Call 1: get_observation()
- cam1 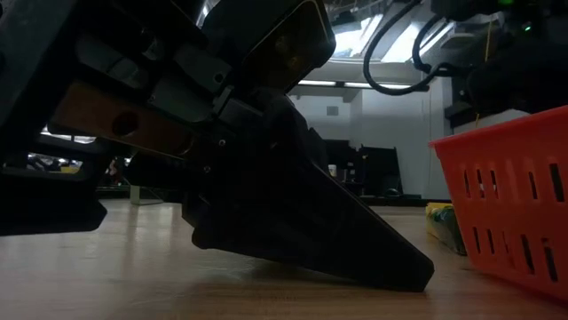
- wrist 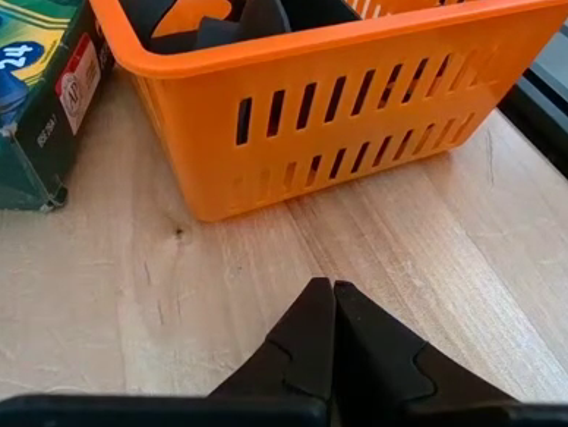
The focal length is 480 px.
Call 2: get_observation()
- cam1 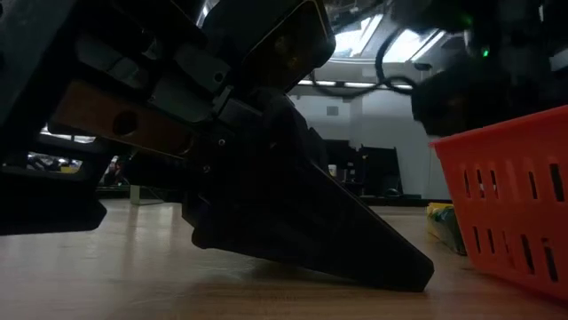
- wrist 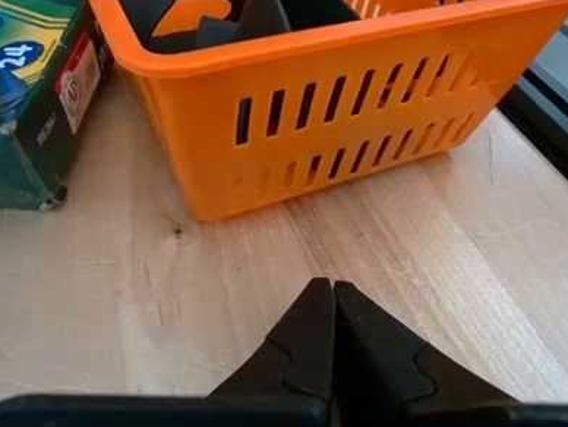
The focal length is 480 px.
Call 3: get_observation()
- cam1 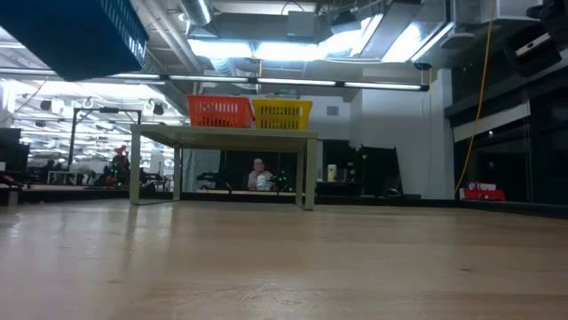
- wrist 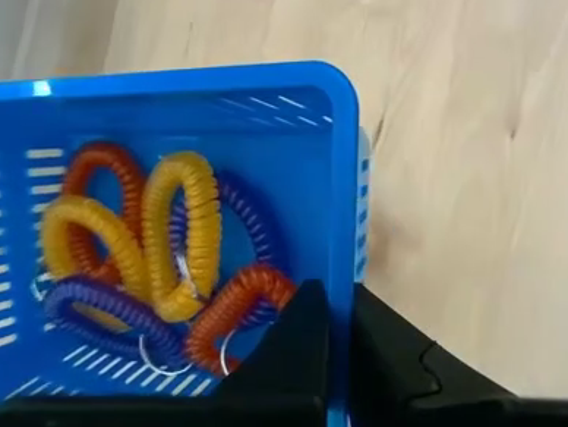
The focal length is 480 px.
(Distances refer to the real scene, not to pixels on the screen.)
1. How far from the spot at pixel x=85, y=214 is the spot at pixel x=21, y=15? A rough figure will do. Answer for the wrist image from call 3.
14 in
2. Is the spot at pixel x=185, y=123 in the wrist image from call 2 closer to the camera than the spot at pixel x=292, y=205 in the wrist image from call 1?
yes
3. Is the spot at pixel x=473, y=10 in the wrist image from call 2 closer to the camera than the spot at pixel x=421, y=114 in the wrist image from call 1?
yes
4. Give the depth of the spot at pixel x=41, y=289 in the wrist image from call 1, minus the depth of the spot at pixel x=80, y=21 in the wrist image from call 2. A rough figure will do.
-1 in
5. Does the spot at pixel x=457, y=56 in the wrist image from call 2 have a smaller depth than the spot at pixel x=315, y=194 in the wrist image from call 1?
yes
